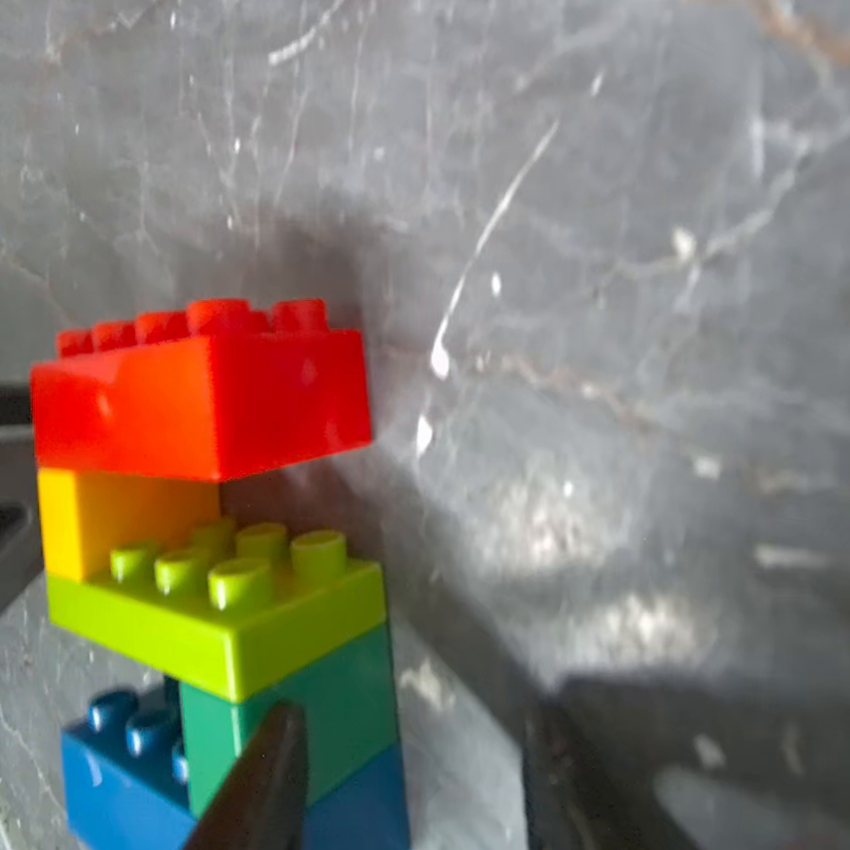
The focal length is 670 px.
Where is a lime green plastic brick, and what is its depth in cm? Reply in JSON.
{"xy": [222, 617], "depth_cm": 9.8}
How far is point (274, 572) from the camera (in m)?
0.110
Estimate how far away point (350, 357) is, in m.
0.111
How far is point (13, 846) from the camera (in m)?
0.241
